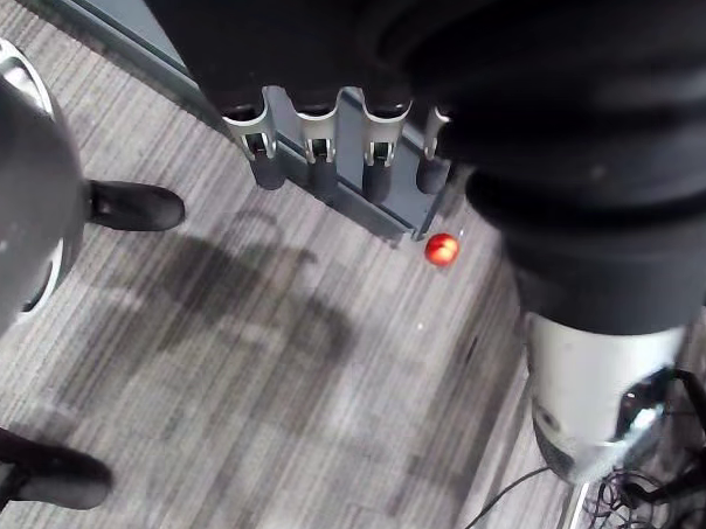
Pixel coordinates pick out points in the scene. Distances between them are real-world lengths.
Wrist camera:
[INFO] Distance (the spot at pixel x=475, y=336, the spot at pixel x=410, y=49): 76 cm
[INFO] further back: the spot at pixel x=382, y=510 or the spot at pixel x=119, y=423: The spot at pixel x=382, y=510
[INFO] estimated 3D distance, the spot at pixel x=119, y=423 to the spot at pixel x=182, y=158: 42 cm
[INFO] the spot at pixel x=293, y=248 camera range: 63 cm
[INFO] distant one of the spot at pixel x=85, y=280, the spot at pixel x=475, y=336: The spot at pixel x=475, y=336
[INFO] range the spot at pixel x=382, y=510 to the spot at pixel x=85, y=280: 66 cm
[INFO] the spot at pixel x=182, y=158 distance to camera: 57 cm
[INFO] range to the spot at pixel x=410, y=49: 6 cm
